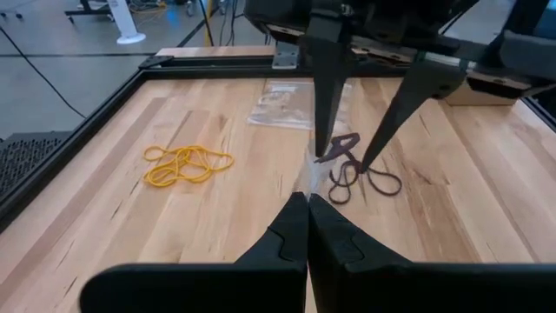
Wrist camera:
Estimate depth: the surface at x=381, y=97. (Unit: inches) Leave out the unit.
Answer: 20.0
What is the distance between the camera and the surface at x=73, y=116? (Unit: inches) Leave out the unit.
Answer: 76.2
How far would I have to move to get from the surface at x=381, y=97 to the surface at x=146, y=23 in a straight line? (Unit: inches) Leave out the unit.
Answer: 150.6
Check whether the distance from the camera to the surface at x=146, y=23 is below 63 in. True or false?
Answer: False
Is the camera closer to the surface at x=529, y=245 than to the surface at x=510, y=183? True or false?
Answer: True
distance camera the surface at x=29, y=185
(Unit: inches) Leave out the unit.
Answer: 14.6
